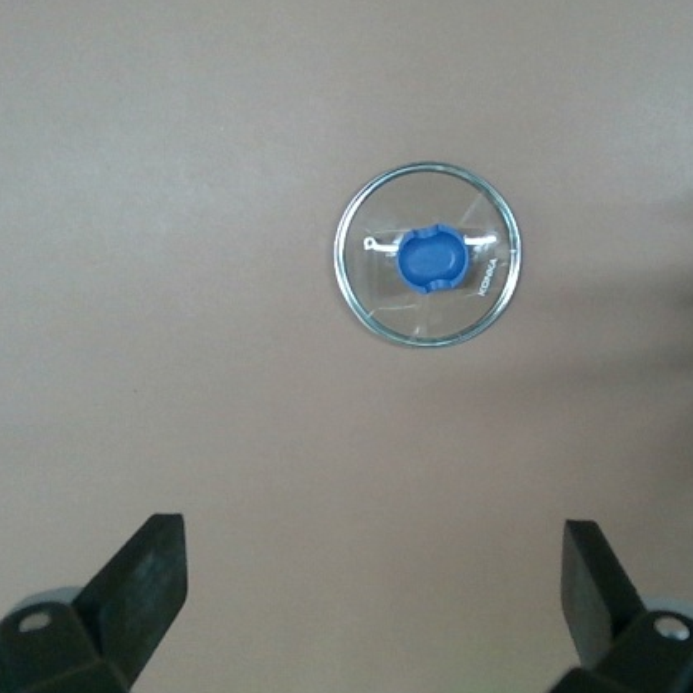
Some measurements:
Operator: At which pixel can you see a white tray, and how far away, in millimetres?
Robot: I can't spot any white tray.
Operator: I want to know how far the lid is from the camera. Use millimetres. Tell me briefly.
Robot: The depth is 545 mm.
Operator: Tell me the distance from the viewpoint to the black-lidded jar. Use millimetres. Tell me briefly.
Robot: I can't answer that: there isn't a black-lidded jar in the photo.
